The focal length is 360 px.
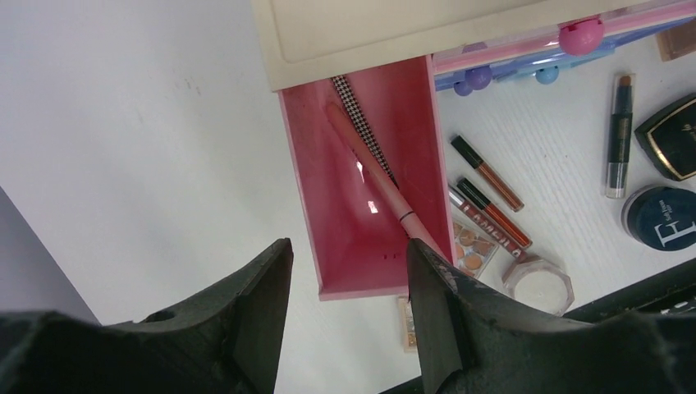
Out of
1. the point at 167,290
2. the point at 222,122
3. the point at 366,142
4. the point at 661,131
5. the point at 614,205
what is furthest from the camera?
the point at 167,290

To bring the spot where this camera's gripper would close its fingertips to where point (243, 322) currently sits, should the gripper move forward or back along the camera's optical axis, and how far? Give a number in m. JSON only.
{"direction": "back", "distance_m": 0.071}

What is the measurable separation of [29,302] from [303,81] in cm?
57.6

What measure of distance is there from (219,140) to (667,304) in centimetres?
54.1

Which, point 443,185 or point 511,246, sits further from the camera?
point 511,246

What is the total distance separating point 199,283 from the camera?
1.568 ft

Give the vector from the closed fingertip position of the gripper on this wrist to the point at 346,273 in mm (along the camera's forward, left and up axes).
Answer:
(57, 2, -25)

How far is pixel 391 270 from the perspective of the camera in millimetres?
204

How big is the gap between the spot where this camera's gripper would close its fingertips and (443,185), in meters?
0.057

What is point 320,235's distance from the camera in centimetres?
19.7

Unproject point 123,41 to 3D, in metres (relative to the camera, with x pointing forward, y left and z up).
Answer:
(0.426, 0.279, 0.190)

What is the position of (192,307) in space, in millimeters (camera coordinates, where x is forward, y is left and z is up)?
(76, 35, -24)

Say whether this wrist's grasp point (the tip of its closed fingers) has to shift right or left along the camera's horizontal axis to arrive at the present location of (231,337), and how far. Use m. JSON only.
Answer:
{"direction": "left", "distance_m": 0.023}

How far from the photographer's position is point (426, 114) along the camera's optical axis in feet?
0.575

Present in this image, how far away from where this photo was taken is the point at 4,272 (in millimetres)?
485

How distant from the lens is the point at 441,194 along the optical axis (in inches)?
6.98

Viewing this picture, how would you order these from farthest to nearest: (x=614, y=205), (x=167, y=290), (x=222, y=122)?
1. (x=167, y=290)
2. (x=222, y=122)
3. (x=614, y=205)

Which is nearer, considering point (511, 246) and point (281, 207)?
point (511, 246)

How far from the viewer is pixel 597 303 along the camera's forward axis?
0.396 m

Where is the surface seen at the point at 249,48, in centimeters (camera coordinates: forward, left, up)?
(40.3, 11.9, 17.0)

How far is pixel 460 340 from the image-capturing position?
74 millimetres

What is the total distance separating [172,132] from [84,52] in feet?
0.487

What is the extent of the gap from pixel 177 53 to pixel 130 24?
0.069m

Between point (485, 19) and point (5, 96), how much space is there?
2.010 ft

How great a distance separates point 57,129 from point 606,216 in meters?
0.679

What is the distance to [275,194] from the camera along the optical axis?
434 millimetres
